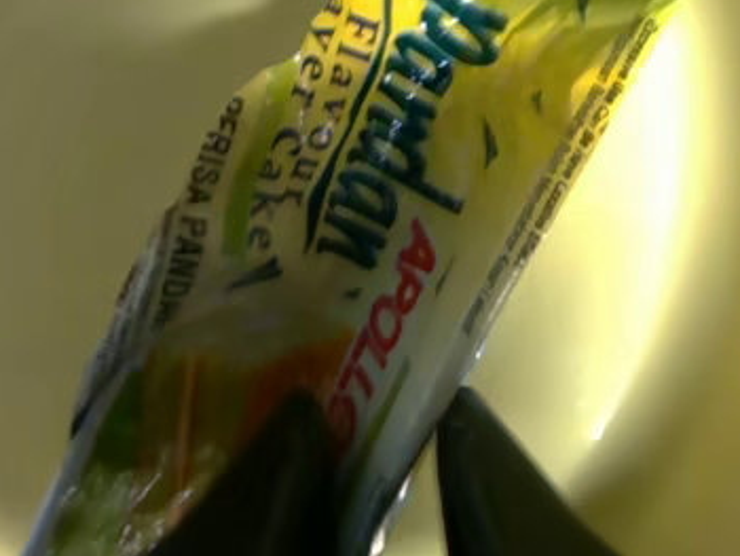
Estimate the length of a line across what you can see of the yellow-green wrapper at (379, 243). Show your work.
Actual size: about 4.1 cm
Endpoints: (203, 142), (495, 310)
Size in pixels = sqrt((495 - 203)^2 + (310 - 142)^2) = 337 px
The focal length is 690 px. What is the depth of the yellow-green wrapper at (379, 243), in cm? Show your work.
Distance from the camera = focal length * actual size / size in pixels = 690 * 4.1 / 337 = 8.4 cm
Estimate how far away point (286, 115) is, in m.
0.083
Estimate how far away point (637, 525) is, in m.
0.098
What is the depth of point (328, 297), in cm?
8.1
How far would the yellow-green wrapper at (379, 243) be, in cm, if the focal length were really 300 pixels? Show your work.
Distance from the camera = focal length * actual size / size in pixels = 300 * 4.1 / 337 = 3.6 cm
